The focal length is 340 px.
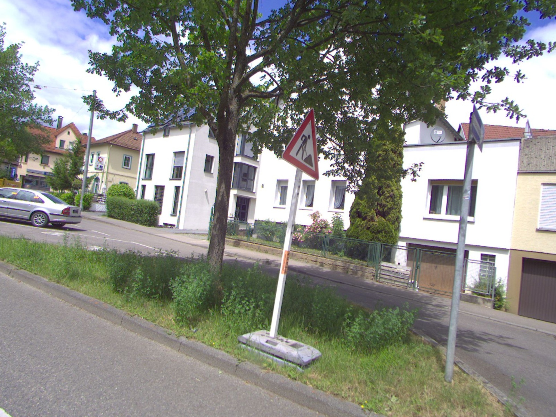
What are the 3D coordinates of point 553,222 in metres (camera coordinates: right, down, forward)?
(9.52, 0.47, 11.65)

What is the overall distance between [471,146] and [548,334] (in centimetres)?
704

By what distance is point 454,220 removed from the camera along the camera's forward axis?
13563 millimetres

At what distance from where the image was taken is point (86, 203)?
32.7m

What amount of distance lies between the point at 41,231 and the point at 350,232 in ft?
39.6

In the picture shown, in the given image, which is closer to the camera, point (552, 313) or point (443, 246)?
point (552, 313)

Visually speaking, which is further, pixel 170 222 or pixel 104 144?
pixel 104 144

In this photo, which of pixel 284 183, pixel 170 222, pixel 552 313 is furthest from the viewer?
pixel 170 222

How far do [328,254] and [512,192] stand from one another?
742 centimetres

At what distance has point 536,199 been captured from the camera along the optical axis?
11995mm

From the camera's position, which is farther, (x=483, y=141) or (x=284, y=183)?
(x=284, y=183)

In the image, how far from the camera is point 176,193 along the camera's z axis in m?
28.5

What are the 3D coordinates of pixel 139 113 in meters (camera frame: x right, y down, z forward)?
(-2.95, -1.95, 7.41)

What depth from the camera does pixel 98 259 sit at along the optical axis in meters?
7.48

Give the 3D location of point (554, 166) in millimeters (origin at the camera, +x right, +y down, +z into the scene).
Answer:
(9606, -1415, 11794)

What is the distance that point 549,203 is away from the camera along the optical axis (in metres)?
11.8

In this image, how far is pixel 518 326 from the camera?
830 centimetres

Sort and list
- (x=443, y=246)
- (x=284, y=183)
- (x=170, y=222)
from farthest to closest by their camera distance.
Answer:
1. (x=170, y=222)
2. (x=284, y=183)
3. (x=443, y=246)

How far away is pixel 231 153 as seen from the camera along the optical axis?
21.6 feet

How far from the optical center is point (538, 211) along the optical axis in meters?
11.9

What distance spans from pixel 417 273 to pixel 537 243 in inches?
169

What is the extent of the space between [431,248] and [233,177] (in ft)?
35.6

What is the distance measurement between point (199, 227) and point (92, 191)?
62.2 feet
